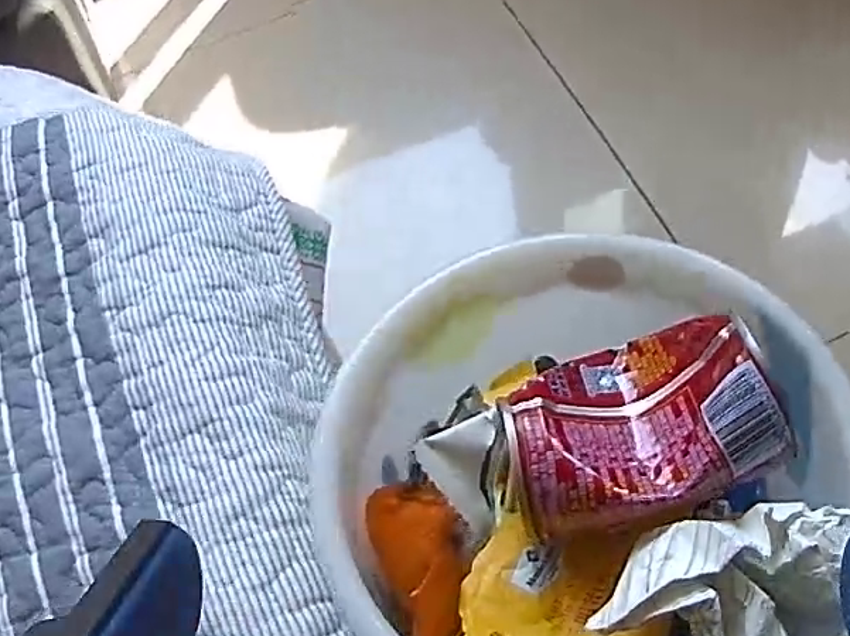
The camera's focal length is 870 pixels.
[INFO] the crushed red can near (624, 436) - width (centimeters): 7.8
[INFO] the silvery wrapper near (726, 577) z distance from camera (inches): 8.8
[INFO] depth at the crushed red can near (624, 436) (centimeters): 24.6
